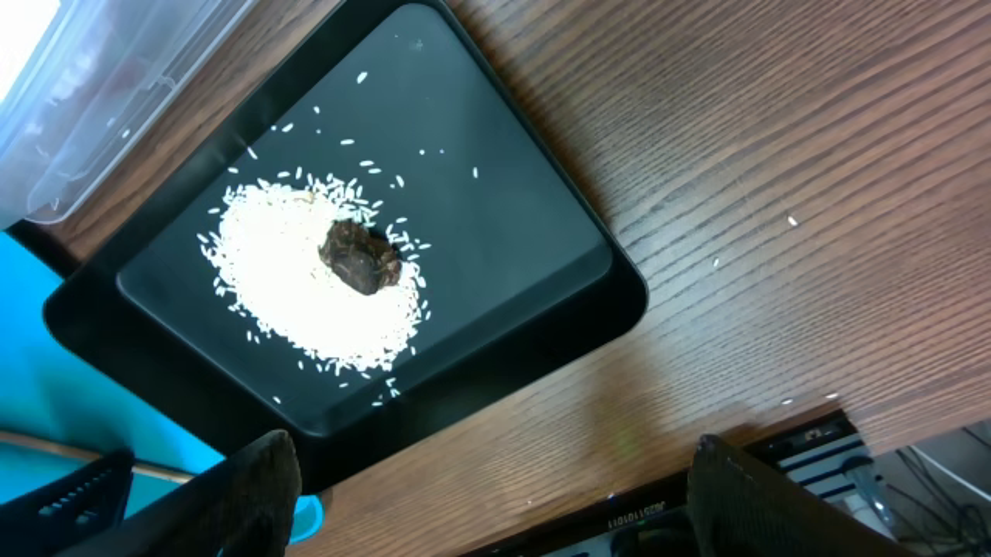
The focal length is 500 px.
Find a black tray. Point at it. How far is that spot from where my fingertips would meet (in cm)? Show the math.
Where the fingertips would meet: pixel (490, 460), depth ≈ 9.5 cm
Black tray: pixel (534, 291), depth ≈ 28.5 cm
Ahead = object depth - fingertip depth = 28.5 - 9.5 = 19.0 cm
Right of the fingertips ≈ 2.5 cm
Down from the fingertips ≈ -2.6 cm
Total distance = √(ahead² + right² + down²) = √(19.0² + 2.5² + (-2.6)²) = 19.3 cm
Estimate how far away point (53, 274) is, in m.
0.285
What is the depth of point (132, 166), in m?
0.257
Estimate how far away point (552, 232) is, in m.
0.265
